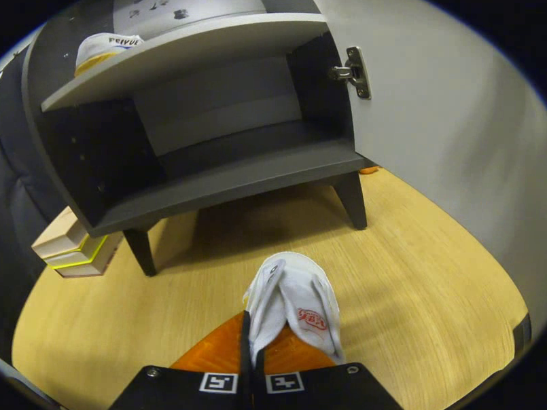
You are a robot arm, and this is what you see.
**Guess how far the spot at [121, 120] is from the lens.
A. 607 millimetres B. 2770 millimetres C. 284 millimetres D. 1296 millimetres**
C

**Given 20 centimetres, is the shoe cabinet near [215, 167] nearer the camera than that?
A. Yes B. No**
B

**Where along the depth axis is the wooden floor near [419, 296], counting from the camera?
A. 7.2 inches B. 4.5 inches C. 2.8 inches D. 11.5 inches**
A

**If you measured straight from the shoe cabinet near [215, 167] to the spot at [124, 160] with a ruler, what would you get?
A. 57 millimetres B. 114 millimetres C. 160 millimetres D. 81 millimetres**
C

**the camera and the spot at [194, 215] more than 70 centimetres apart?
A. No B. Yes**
A

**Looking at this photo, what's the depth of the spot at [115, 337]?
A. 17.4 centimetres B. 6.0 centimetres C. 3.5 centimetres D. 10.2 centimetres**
A

